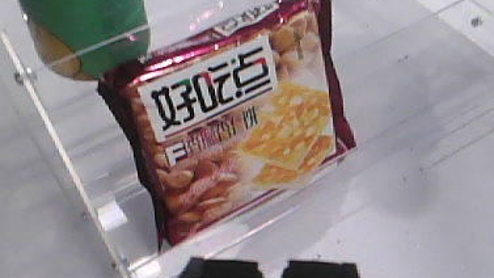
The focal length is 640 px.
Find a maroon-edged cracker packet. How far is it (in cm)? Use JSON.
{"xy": [229, 117], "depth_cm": 36.3}
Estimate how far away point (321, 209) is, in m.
0.431
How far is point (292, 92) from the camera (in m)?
0.382
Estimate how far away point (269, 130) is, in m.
0.384
